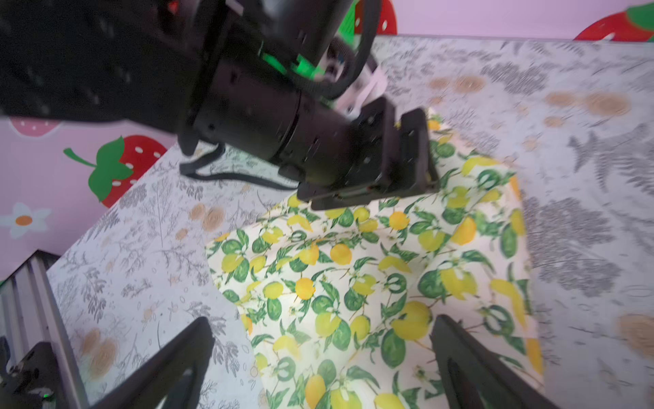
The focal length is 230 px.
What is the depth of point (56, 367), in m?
0.303
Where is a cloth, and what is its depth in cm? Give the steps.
Location: (339, 283)
Endpoints: (226, 297), (526, 244)
Size in the image = √((526 − 226)² + (297 − 244)²) = 305 px
Actual size ≈ 29.4 cm
Distance from the camera = focal length × actual size ÷ size in the image = 230 × 29.4 ÷ 305 = 22.2 cm
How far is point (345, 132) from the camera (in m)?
0.165
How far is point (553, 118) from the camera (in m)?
0.281
